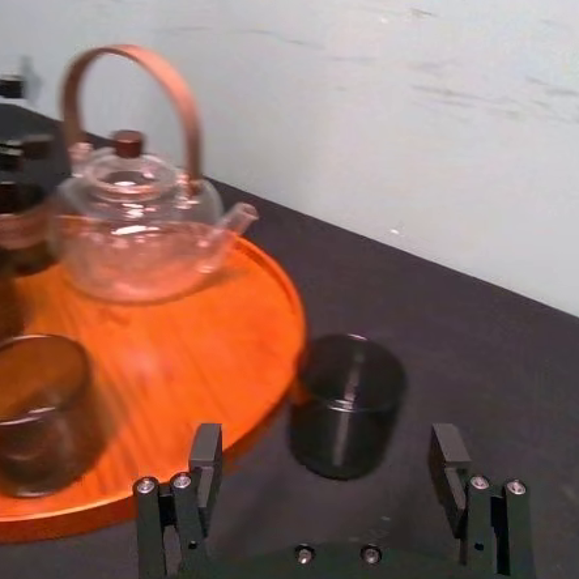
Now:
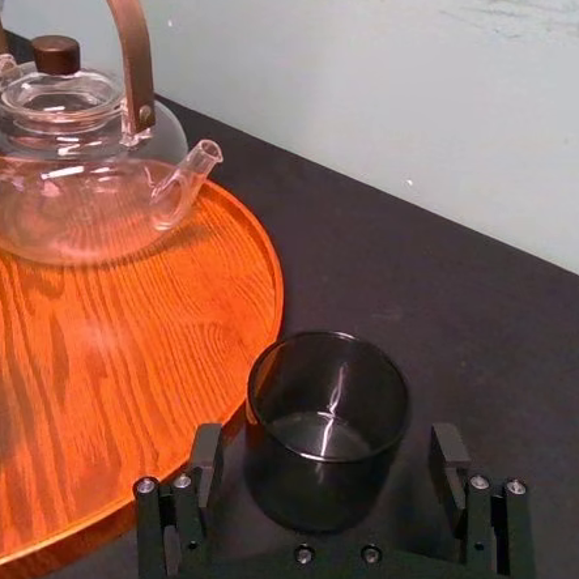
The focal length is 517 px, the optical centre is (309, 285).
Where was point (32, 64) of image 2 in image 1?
[106, 150]
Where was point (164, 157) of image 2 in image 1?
[205, 218]
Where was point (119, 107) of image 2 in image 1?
[176, 181]
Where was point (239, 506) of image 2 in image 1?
[285, 463]
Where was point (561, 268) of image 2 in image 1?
[517, 294]
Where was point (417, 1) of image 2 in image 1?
[392, 95]
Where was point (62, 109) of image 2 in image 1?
[129, 183]
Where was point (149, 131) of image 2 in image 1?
[197, 198]
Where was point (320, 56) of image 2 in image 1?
[317, 135]
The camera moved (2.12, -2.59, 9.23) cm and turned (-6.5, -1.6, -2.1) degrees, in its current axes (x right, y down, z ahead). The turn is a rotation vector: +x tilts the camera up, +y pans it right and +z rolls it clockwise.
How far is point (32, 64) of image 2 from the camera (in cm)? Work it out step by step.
In image 1: (106, 150)
Lens distortion: small
Corrected for the turn = (106, 150) rotated by (6.5, 1.6, 2.1) degrees = (121, 80)
Shift in x = 121 - 32 = 89 px
Pixels from centre = 121 - 309 = -188 px
Depth = (focal length * move right - pixels from centre * move ahead) / shift = (517 * 2.12 - (-188) * 9.23) / 89 = (1096.04 - (-1735.24)) / 89 = 2831.28 / 89 = 31.8 cm
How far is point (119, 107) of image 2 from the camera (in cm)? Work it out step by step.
In image 1: (176, 181)
Lens distortion: small
Corrected for the turn = (176, 181) rotated by (6.5, 1.6, 2.1) degrees = (193, 114)
Shift in x = 193 - 119 = 74 px
Pixels from centre = 193 - 309 = -116 px
Depth = (focal length * move right - pixels from centre * move ahead) / shift = (517 * 2.12 - (-116) * 9.23) / 74 = (1096.04 - (-1070.68)) / 74 = 2166.72 / 74 = 29.3 cm
